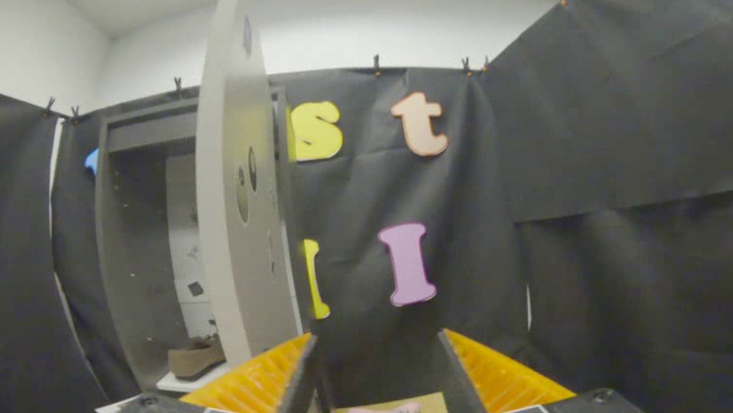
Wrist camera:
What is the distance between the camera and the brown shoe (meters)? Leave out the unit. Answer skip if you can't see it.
0.547

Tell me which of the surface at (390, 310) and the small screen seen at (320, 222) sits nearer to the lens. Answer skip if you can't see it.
skip

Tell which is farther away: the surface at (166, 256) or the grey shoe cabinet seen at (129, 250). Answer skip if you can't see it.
surface at (166, 256)

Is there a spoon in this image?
no

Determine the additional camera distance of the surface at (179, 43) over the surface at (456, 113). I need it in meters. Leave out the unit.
0.366

